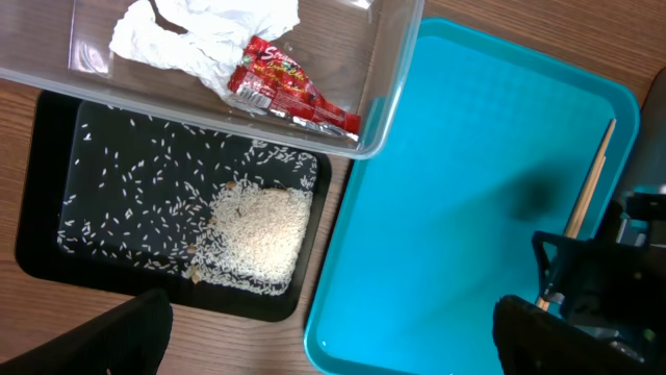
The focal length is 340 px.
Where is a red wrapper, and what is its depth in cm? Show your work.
Position in the image: (293, 89)
Edges: (242, 62), (346, 134)
Size in the image = √((346 − 242)² + (134 − 62)²) = 126 px
True size ≈ 11.9 cm
Depth = focal length × true size ÷ size in the image = 340 × 11.9 ÷ 126 = 32.1 cm
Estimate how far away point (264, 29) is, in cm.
32.3
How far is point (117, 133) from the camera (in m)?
0.337
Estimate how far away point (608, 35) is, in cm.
37.9
